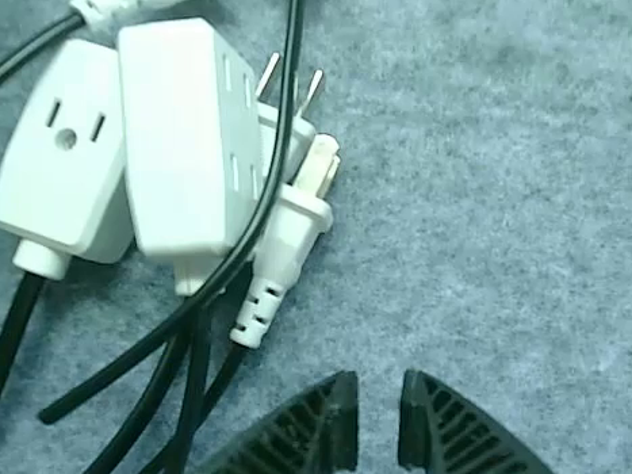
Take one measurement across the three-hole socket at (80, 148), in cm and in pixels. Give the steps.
True size ≈ 5.0 cm
Edge pixels: (53, 249), (108, 48)
Apparent size = √((108 - 53)² + (249 - 48)²) = 208 px
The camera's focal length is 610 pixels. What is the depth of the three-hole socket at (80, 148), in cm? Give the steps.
Depth = focal length · true size / apparent size = 610 · 5.0 / 208 = 14.7 cm
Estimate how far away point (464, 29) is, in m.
0.174
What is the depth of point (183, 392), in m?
0.156
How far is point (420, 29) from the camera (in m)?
0.174
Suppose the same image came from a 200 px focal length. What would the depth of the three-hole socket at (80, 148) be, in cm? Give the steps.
Depth = focal length · true size / apparent size = 200 · 5.0 / 208 = 4.8 cm
